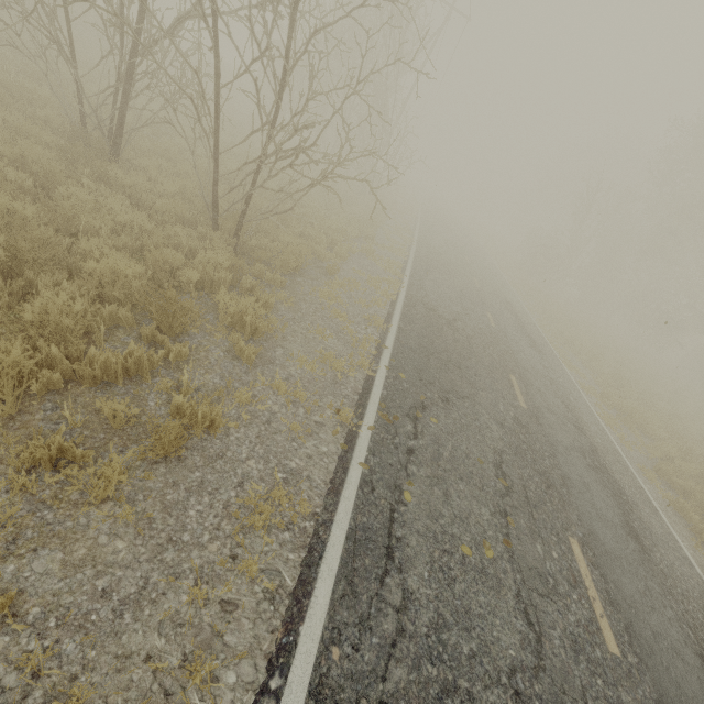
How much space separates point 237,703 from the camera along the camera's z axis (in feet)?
8.27

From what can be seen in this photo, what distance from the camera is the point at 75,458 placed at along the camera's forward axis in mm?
3217

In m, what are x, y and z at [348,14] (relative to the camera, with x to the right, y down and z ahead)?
(-0.07, -5.89, 6.15)

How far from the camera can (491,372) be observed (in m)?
9.23

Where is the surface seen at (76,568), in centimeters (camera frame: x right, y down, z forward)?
(-211, 166, 270)

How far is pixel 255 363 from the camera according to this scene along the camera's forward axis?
5.48 meters

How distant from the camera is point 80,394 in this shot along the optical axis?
3773 millimetres

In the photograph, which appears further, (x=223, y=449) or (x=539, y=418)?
(x=539, y=418)

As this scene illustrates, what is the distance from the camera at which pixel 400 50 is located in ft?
59.6

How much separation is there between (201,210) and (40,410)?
662 cm

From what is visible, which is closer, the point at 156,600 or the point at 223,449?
the point at 156,600

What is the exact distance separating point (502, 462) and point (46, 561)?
607 cm

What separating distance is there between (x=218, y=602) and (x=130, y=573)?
742 millimetres

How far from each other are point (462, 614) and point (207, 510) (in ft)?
9.30

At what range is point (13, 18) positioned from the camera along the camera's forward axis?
13.6 metres

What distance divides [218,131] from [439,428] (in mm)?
7016

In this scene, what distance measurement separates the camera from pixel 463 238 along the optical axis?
99.9 feet

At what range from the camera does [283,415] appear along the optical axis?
16.2ft

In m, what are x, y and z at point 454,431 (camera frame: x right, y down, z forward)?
(1.83, 1.42, 6.26)

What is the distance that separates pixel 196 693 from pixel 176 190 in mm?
9190

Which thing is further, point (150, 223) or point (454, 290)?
point (454, 290)

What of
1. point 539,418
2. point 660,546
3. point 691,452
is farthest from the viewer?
point 691,452

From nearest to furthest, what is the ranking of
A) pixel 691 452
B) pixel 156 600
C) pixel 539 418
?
pixel 156 600 < pixel 539 418 < pixel 691 452
